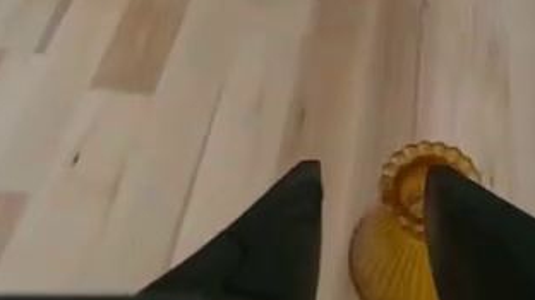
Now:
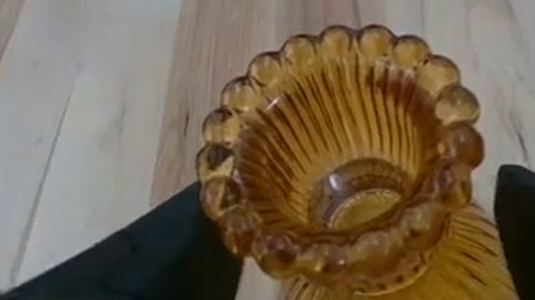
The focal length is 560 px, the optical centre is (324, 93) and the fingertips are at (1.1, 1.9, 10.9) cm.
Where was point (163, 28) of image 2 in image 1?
[290, 46]
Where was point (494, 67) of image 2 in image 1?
[489, 136]
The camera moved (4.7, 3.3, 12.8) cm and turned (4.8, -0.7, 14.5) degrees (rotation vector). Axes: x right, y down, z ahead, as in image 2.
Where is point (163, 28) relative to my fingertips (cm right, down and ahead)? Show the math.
In image 1: (290, 46)
Lens distortion: small
Without the rotation = (290, 46) rotated by (-4.8, 0.7, -14.5) degrees = (292, 102)
Parallax in x = 292 − 163 = 129 px
Pixels from centre = 292 − 324 = -32 px
Depth = (focal length × move right − pixels from centre × move ahead) / parallax = (560 × 4.7 − (-32) × 12.8) / 129 = (2632 − (-409.6)) / 129 = 3041.6 / 129 = 23.6 cm
Right of the camera = (x − centre x) × depth / focal length = (163 − 324) × 23.6 / 560 = -6.8 cm
Down from the camera = (y − centre y) × depth / focal length = (28 − 93) × 23.6 / 560 = -2.7 cm
From the fingertips = (right, down, depth) − fingertips = (-6.8, -2.7, 23.6) − (1.1, 1.9, 10.9) = (-7.9, -4.6, 12.7) cm
Between the fingers? no
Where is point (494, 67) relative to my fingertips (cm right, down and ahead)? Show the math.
In image 1: (489, 136)
Lens distortion: small
Without the rotation = (489, 136) rotated by (-4.8, 0.7, -14.5) degrees = (509, 139)
Parallax in y = 139 − 67 = 72 px
Pixels from centre = 139 − 93 = 46 px
Depth = (focal length × move down − pixels from centre × move ahead) / parallax = (560 × 3.3 − 46 × 12.8) / 72 = (1848 − 588.8) / 72 = 1259.2 / 72 = 17.5 cm
Right of the camera = (x − centre x) × depth / focal length = (494 − 324) × 17.5 / 560 = 5.3 cm
Down from the camera = (y − centre y) × depth / focal length = (67 − 93) × 17.5 / 560 = -0.8 cm
From the fingertips = (right, down, depth) − fingertips = (5.3, -0.8, 17.5) − (1.1, 1.9, 10.9) = (4.2, -2.7, 6.6) cm
Between the fingers? no
